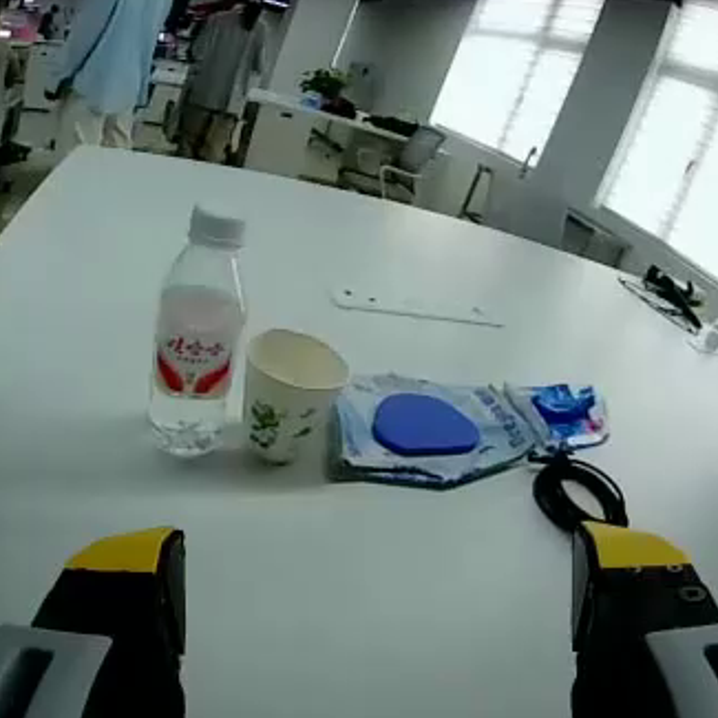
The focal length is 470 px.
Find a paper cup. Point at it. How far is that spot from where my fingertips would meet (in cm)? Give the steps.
Where the fingertips would meet: pixel (369, 508), depth ≈ 12.4 cm
Paper cup: pixel (299, 376), depth ≈ 31.6 cm
Forward = object depth - fingertip depth = 31.6 - 12.4 = 19.2 cm
Right of the fingertips ≈ -5.2 cm
Down from the fingertips ≈ -1.8 cm
Straight-line distance = √(forward² + right² + down²) = √(19.2² + (-5.2)² + (-1.8)²) = 20.0 cm
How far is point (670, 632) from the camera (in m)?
0.06
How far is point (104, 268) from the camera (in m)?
0.46
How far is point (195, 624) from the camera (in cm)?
20.3
